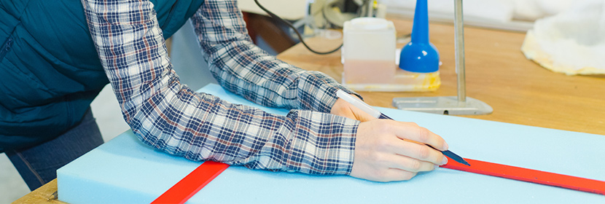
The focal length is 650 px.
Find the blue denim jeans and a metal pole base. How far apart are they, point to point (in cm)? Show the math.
Blue denim jeans: pixel (55, 152), depth ≈ 137.0 cm
Metal pole base: pixel (443, 105), depth ≈ 127.5 cm
Gap across the image ≈ 80.1 cm
Depth gap = 137.0 - 127.5 = 9.5 cm
Distance = √(gap across the image² + depth gap²) = √(80.1² + 9.5²) = 80.7 cm
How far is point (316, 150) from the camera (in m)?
1.007
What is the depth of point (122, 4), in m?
0.968
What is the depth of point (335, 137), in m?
1.014
